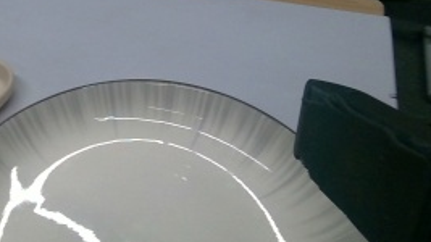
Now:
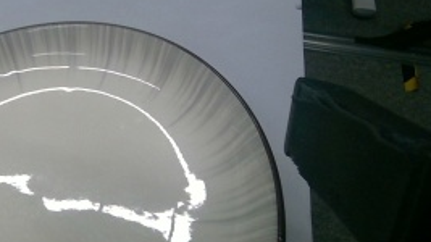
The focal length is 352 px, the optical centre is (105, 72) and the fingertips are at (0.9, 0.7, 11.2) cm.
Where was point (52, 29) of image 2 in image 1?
[153, 86]
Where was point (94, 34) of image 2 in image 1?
[192, 96]
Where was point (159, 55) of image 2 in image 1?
[256, 127]
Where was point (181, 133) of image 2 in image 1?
[276, 206]
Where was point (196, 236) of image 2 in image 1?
out of view
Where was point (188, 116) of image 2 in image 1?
[284, 191]
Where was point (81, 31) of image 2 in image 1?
[180, 91]
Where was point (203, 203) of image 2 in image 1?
out of view
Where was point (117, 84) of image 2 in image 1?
[209, 146]
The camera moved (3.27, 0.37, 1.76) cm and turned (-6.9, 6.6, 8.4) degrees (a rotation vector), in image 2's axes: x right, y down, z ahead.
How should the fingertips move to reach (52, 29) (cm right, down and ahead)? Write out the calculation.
Match in image 1: (153, 86)
Lens distortion: small
Without the rotation = (153, 86) rotated by (6.9, -6.6, -8.4) degrees = (111, 40)
Parallax in x = 111 - 52 = 59 px
Pixels from centre = 111 - 105 = 6 px
Depth = (focal length · move right - pixels from centre · move ahead) / parallax = (352 · 3.27 - 6 · 1.76) / 59 = (1151.04 - 10.56) / 59 = 1140.48 / 59 = 19.3 cm
Right of the camera = (x - centre x) · depth / focal length = (52 - 105) · 19.3 / 352 = -2.9 cm
Down from the camera = (y - centre y) · depth / focal length = (29 - 72) · 19.3 / 352 = -2.4 cm
From the fingertips = (right, down, depth) - fingertips = (-2.9, -2.4, 19.3) - (0.9, 0.7, 11.2) = (-3.8, -3.1, 8.1) cm
Is that point where the fingertips would close? no
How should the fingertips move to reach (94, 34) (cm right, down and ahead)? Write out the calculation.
Match in image 1: (192, 96)
Lens distortion: small
Without the rotation = (192, 96) rotated by (6.9, -6.6, -8.4) degrees = (150, 44)
Parallax in x = 150 - 94 = 56 px
Pixels from centre = 150 - 105 = 45 px
Depth = (focal length · move right - pixels from centre · move ahead) / parallax = (352 · 3.27 - 45 · 1.76) / 56 = (1151.04 - 79.2) / 56 = 1071.84 / 56 = 19.1 cm
Right of the camera = (x - centre x) · depth / focal length = (94 - 105) · 19.1 / 352 = -0.6 cm
Down from the camera = (y - centre y) · depth / focal length = (34 - 72) · 19.1 / 352 = -2.1 cm
From the fingertips = (right, down, depth) - fingertips = (-0.6, -2.1, 19.1) - (0.9, 0.7, 11.2) = (-1.5, -2.8, 7.9) cm
Is that point where the fingertips would close? no
